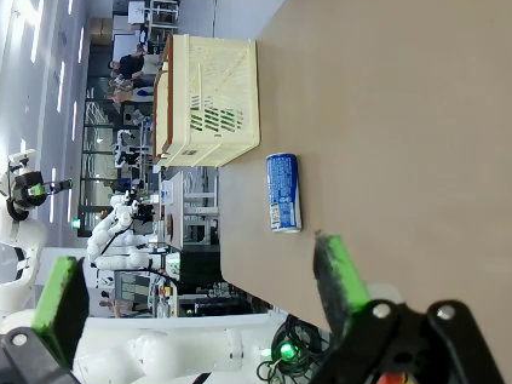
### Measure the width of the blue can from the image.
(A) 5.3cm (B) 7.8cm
(A)

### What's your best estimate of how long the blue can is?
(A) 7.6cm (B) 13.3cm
(B)

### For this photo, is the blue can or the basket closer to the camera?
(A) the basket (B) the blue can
(B)

